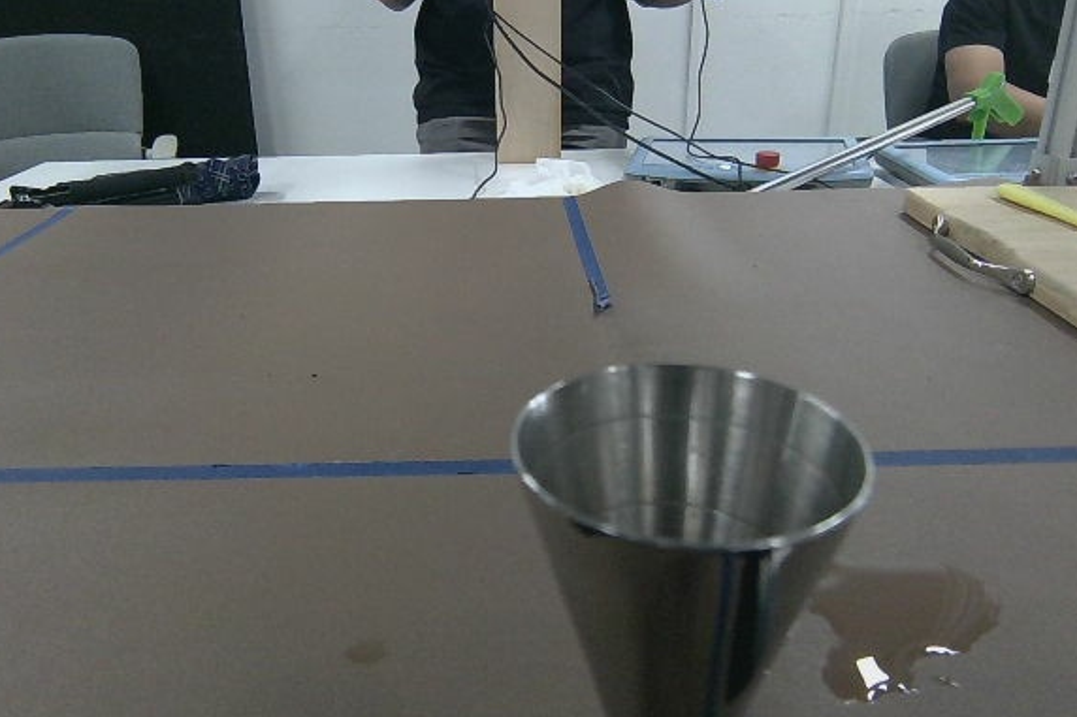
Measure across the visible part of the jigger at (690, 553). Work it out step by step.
Real size ≈ 4.4 cm
Edge pixels: (563, 599), (871, 488)
Size in pixels = √((871 − 563)² + (599 − 488)²) = 327 px
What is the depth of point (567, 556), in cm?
11.5
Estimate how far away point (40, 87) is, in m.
2.21
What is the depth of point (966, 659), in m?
0.24
